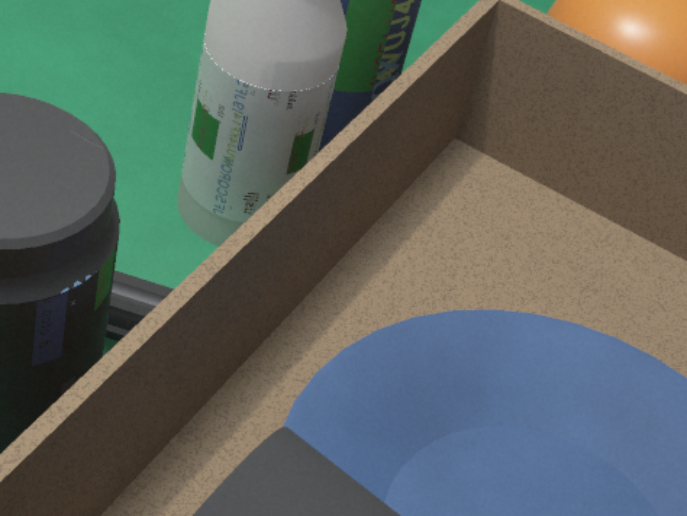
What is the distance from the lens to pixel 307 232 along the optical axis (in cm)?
53.0

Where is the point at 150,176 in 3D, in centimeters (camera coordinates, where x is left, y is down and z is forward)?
(7.5, -3.2, 60.3)

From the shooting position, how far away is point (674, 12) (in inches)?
24.55

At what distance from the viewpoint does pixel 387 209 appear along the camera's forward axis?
2.008 feet

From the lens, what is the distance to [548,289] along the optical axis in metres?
0.598

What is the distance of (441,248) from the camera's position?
602 millimetres

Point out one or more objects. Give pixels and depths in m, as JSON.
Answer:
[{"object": "plate", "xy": [581, 496], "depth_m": 0.520}, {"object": "bottle", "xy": [264, 67], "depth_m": 0.523}]

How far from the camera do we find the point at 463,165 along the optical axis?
64.1 cm

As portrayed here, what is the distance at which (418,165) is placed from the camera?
2.037 feet

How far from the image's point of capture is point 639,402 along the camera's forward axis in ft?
1.778
